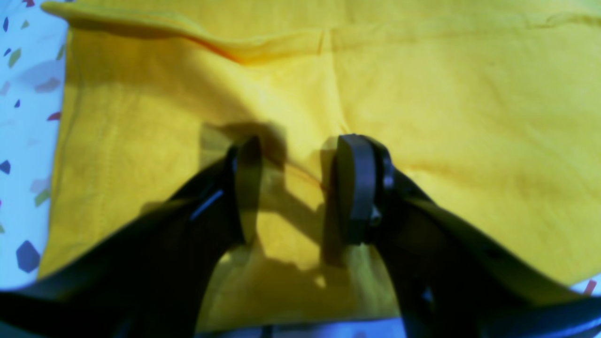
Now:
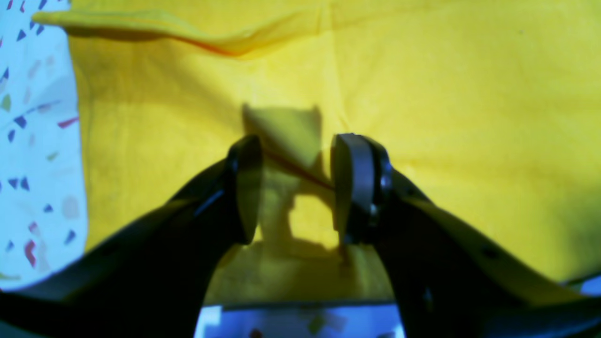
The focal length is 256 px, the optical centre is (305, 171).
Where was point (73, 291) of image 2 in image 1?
on the gripper
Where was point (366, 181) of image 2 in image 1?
moved
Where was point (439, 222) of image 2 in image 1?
on the gripper
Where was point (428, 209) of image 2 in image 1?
on the gripper
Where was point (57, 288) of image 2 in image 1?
on the gripper
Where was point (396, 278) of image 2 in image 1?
on the gripper
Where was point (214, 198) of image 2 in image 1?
on the gripper
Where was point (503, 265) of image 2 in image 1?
on the gripper
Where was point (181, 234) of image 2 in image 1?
on the gripper
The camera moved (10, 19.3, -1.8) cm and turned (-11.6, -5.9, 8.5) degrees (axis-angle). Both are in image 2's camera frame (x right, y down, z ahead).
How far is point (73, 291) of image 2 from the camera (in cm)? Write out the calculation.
In image 1: it moves with the camera, so can't triangulate
Depth ≈ 4.6 cm
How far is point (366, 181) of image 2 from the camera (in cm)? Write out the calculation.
In image 1: it moved, so can't triangulate
Depth ≈ 8.4 cm
